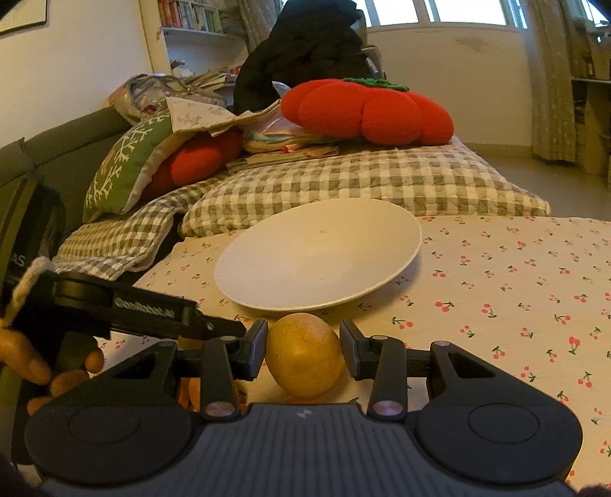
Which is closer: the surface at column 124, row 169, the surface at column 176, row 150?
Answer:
surface at column 124, row 169
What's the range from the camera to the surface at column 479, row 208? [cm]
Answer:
32.9
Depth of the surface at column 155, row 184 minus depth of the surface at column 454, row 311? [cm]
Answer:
37.1
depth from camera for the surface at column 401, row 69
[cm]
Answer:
173.5
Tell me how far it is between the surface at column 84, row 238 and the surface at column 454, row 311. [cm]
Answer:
80.1
